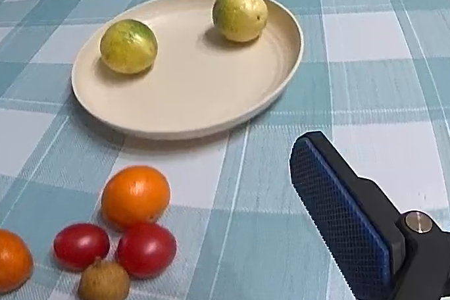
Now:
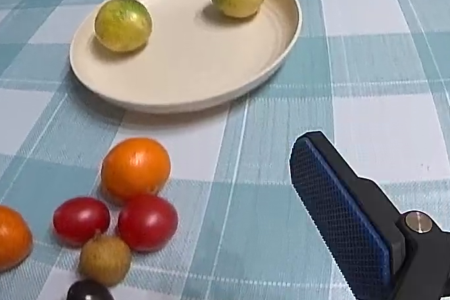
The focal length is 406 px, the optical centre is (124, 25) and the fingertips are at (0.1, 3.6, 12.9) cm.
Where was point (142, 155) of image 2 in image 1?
[142, 184]
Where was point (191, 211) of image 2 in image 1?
[189, 238]
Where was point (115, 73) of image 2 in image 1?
[117, 97]
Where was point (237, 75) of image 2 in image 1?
[238, 102]
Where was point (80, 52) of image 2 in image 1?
[82, 74]
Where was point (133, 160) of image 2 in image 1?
[132, 189]
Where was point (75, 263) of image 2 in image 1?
[75, 288]
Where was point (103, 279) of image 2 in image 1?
out of view
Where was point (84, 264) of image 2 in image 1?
[84, 289]
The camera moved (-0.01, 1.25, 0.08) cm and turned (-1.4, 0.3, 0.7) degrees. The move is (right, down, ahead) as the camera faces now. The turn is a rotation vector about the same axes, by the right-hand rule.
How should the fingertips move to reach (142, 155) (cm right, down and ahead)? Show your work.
Match in image 1: (142, 184)
Lens distortion: too large to triangulate
Depth by eye ~ 22.3 cm
Right of the camera ~ 1.0 cm
Down from the camera ~ 7.5 cm
From the fingertips = (right, down, depth) - fingertips = (1.0, 7.5, 22.3) - (0.1, 3.6, 12.9) = (0.9, 3.9, 9.4) cm
Between the fingers? no
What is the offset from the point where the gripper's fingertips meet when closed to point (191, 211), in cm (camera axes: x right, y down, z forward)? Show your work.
Match in image 1: (189, 238)
Lens distortion: too large to triangulate
Depth by eye ~ 22.4 cm
Right of the camera ~ 4.0 cm
Down from the camera ~ 11.3 cm
From the fingertips = (right, down, depth) - fingertips = (4.0, 11.3, 22.4) - (0.1, 3.6, 12.9) = (3.9, 7.7, 9.5) cm
Between the fingers? no
